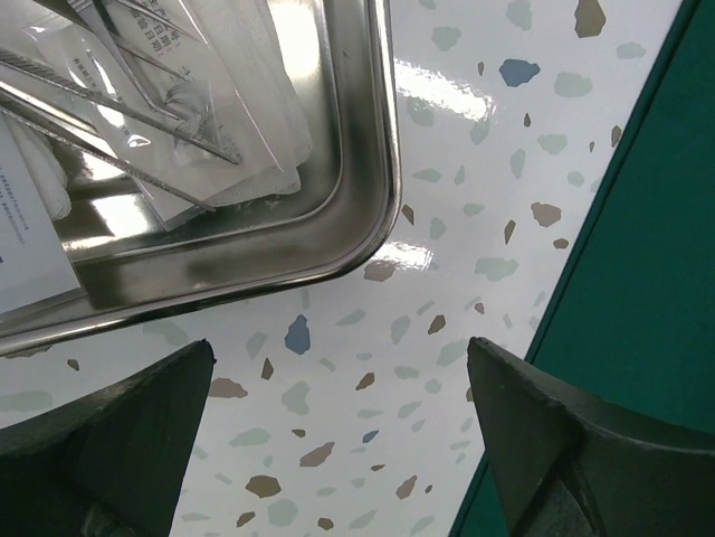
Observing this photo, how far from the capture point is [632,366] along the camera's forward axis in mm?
255

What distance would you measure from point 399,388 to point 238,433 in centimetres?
8.8

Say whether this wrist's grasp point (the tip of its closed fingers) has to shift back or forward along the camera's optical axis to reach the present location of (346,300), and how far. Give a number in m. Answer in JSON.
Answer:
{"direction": "forward", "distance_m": 0.060}

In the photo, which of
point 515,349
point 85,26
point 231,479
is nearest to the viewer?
point 85,26

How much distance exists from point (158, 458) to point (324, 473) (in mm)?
167

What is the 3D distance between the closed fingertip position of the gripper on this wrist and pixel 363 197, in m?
0.06

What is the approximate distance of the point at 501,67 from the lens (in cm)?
18.3

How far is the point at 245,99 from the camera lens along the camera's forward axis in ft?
0.47

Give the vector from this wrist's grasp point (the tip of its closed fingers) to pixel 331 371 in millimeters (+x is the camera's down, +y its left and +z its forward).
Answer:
(27, 9, 75)

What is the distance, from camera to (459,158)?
0.639ft

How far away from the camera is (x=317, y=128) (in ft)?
0.56

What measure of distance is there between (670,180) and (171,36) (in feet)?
0.82

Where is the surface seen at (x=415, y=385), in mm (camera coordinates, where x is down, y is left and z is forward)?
(64, -28, 245)

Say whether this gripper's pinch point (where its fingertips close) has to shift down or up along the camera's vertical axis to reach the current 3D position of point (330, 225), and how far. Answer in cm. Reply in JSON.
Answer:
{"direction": "up", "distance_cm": 4.3}

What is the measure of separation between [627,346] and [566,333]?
0.127 ft

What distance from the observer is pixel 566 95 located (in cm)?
19.7

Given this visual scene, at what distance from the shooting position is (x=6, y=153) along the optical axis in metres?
0.13

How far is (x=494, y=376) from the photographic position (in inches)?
4.74

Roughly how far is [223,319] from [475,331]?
0.13m

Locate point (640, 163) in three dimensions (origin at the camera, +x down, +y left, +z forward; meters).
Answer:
(-0.056, -0.143, 0.224)

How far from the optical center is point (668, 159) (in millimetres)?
228

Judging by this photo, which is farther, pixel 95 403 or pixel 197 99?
pixel 197 99

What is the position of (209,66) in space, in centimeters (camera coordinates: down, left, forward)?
(-6.6, 5.0, 13.8)

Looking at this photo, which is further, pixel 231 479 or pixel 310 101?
pixel 231 479

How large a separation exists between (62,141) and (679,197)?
0.29m

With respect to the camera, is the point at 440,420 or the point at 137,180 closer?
the point at 137,180

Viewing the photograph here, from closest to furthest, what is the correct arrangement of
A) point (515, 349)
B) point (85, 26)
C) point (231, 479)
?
point (85, 26), point (231, 479), point (515, 349)
